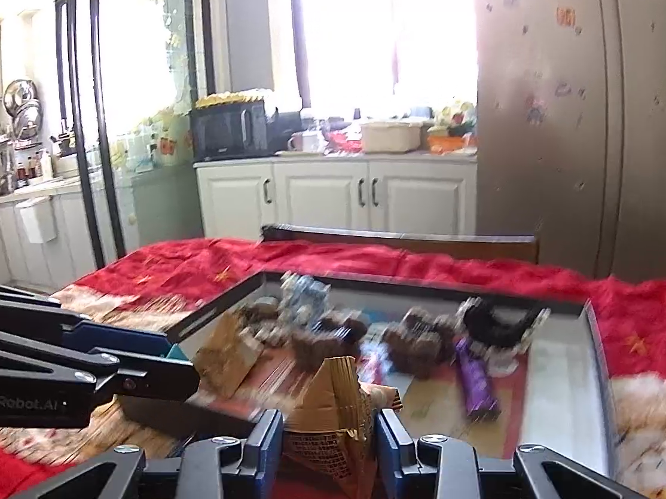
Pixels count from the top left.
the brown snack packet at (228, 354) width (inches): 1.5
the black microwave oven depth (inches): 75.6
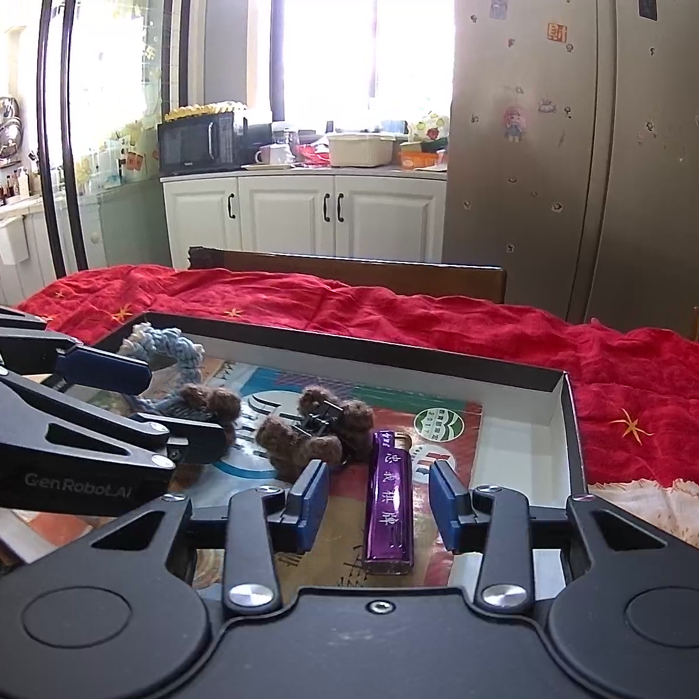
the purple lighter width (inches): 0.8
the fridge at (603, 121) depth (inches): 35.1
